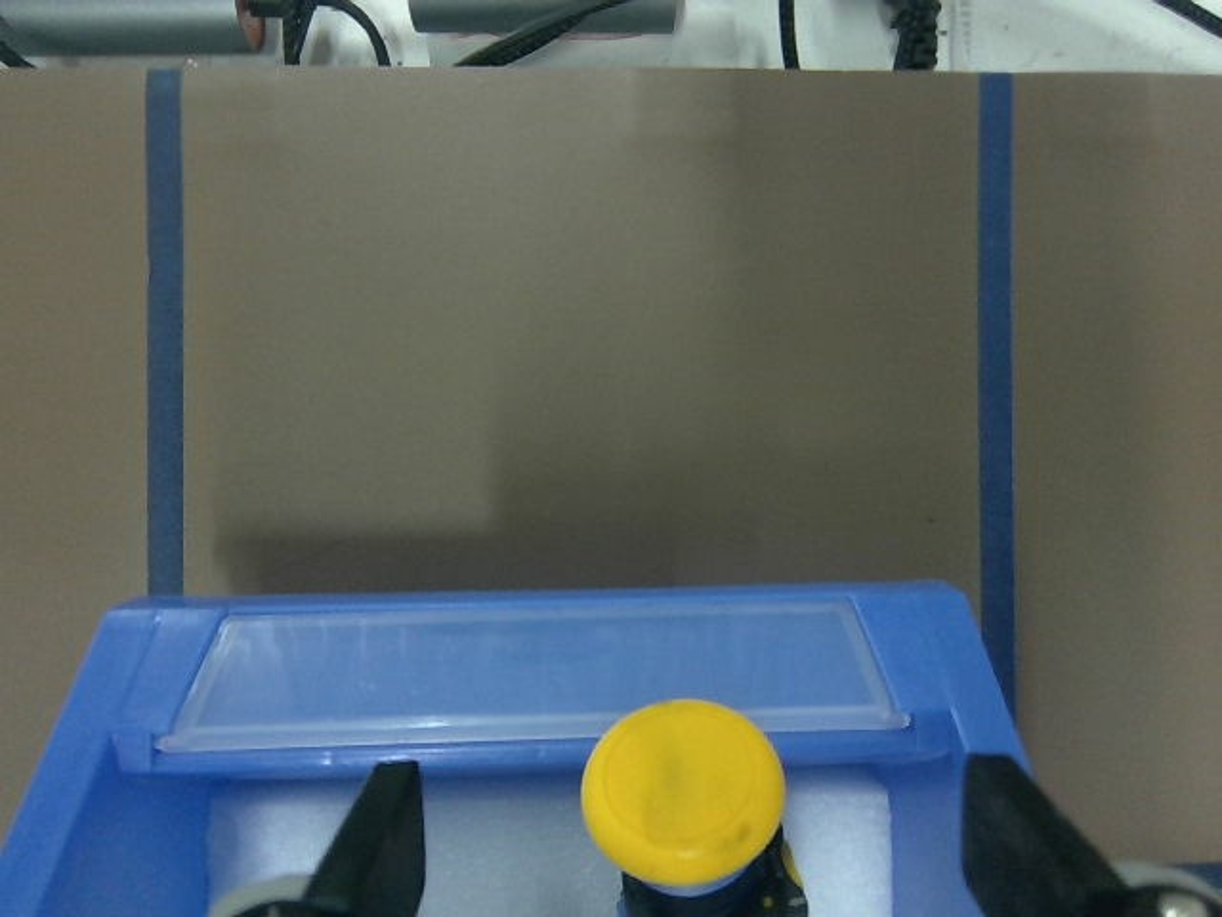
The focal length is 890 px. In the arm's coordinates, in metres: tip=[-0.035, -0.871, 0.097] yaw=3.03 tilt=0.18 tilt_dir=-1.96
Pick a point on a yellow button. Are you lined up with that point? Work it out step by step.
Yellow button: pixel (684, 778)
Spot straight below the gripper: (680, 768)
Gap right in the picture ≈ 0.001 m
Gap up in the picture ≈ -0.002 m
Picture right, in the arm's axes = (cos(yaw), sin(yaw)) = (cos(3.03), sin(3.03)) = (-0.994, 0.111)
Picture up, in the arm's axes = (-sin(yaw), cos(yaw)) = (-0.111, -0.994)
Move = gap right × picture right + gap up × picture up = 0.001 × (-0.994, 0.111) + (-0.002) × (-0.111, -0.994) = (-0.001, 0.002) m
Goal = tip + move = (-0.035, -0.871) + (-0.001, 0.002) = (-0.036, -0.869) m
Distance to move = √((-0.001)² + 0.002²) = 0.002 m
Lined up (within 0.02 m)? 0.002 < 0.02, so yes
